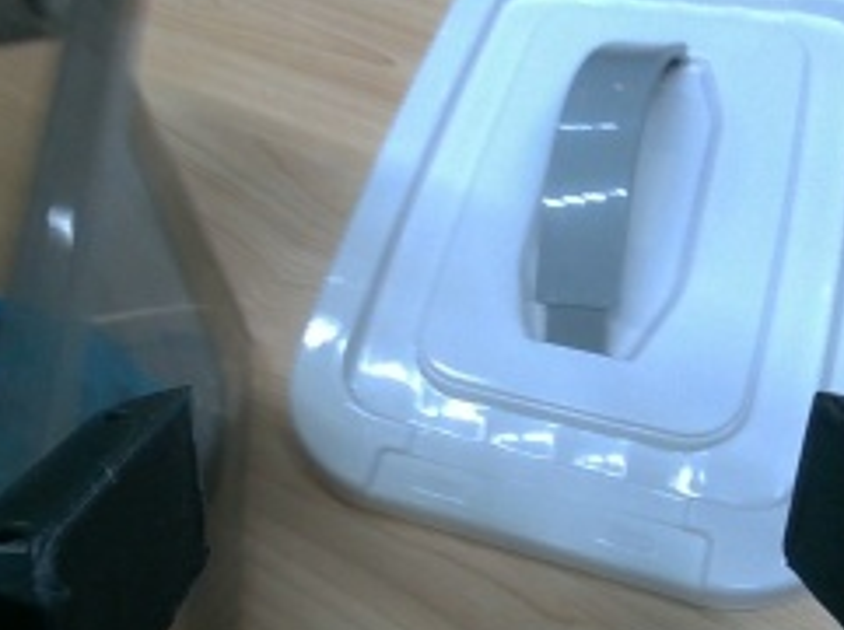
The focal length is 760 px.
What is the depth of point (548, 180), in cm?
21.4
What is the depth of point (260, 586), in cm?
21.9
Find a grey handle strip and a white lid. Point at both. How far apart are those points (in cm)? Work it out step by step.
Grey handle strip: pixel (618, 75), depth ≈ 21.9 cm
White lid: pixel (607, 460), depth ≈ 21.1 cm
Difference in the image plane ≈ 11.1 cm
Depth difference = 21.9 − 21.1 = 0.8 cm
Straight-line distance = √(difference in the image plane² + depth difference²) = √(11.1² + 0.8²) = 11.1 cm
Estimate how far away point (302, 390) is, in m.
0.232
